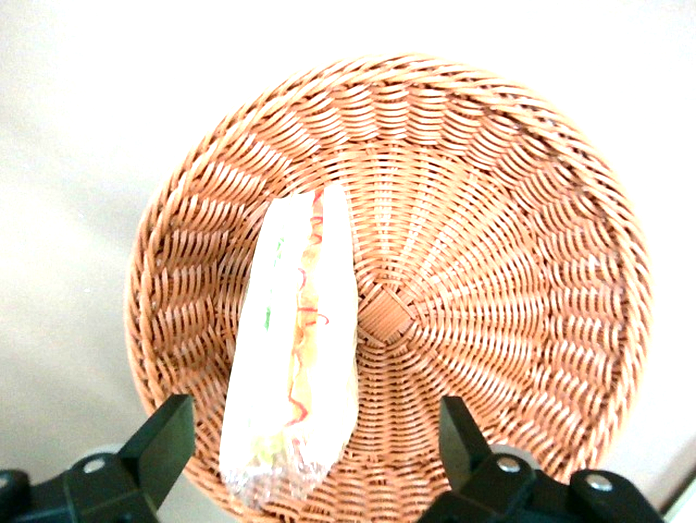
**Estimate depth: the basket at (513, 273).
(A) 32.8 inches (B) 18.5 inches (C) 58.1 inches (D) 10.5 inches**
(D) 10.5 inches

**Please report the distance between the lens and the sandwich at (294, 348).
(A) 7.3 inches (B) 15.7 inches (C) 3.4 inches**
(A) 7.3 inches

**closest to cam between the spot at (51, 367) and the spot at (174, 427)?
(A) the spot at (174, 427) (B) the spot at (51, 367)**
(A) the spot at (174, 427)

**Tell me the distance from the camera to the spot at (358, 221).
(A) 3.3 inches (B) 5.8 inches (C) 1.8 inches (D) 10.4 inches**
(D) 10.4 inches

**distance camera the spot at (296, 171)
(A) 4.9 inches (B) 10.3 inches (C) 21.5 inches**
(B) 10.3 inches

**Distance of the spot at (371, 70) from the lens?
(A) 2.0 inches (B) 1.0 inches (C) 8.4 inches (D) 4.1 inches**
(C) 8.4 inches

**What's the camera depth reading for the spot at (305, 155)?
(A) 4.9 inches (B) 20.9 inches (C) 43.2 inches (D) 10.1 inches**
(D) 10.1 inches

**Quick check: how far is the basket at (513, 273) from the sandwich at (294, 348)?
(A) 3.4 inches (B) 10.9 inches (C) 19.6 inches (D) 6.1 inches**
(D) 6.1 inches

